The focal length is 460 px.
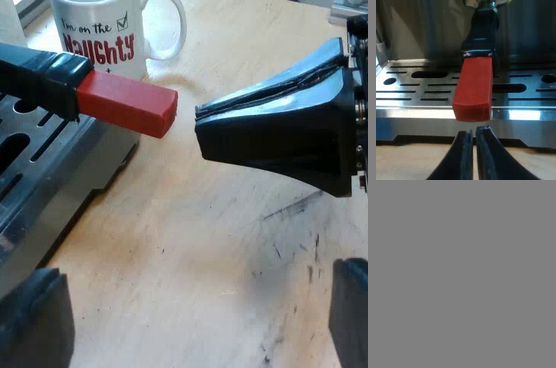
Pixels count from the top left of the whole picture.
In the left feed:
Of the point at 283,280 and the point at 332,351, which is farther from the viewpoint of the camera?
the point at 283,280

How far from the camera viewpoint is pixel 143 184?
1.279ft

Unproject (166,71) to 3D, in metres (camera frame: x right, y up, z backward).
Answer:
(-0.019, 0.118, -0.494)

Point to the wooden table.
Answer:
[190, 253]

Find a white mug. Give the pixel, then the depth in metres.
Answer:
[102, 34], 0.421 metres

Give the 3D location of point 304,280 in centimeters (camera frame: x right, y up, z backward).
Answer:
(8.5, -6.9, -32.7)

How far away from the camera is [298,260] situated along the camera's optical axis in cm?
33.9

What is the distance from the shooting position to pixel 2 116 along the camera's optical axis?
36.2cm

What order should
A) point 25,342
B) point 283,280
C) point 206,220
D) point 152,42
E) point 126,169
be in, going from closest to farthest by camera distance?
point 25,342 < point 283,280 < point 206,220 < point 126,169 < point 152,42

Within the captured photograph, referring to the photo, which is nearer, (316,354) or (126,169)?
(316,354)

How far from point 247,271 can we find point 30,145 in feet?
0.593

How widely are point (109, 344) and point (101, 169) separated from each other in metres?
0.130

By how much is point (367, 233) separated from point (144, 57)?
0.896 feet

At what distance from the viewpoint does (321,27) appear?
545mm

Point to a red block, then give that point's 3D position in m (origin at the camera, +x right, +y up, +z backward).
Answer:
(129, 103), at (-0.026, 0.038, -0.220)

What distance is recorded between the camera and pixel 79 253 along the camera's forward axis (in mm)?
345

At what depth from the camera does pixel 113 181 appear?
0.392 metres

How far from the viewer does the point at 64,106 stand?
23.0cm

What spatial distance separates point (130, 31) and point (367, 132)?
1.010ft

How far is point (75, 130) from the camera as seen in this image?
1.145 ft
